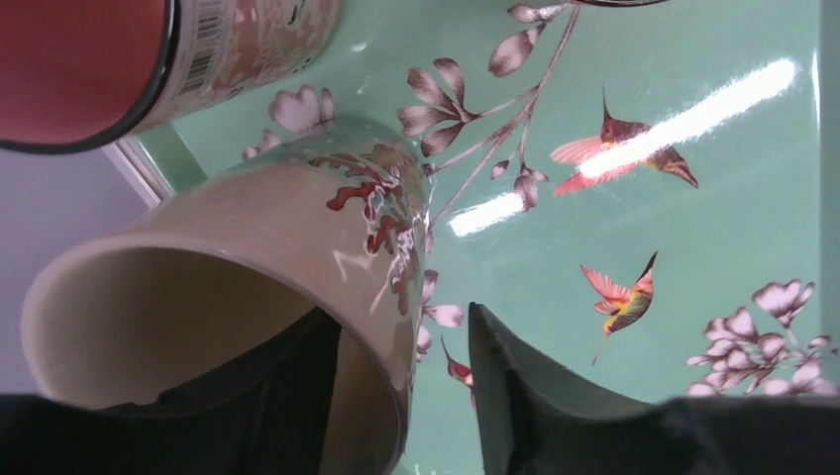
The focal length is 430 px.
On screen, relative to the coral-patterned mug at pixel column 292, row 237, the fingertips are lower.
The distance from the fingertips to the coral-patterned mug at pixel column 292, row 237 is 65 mm.
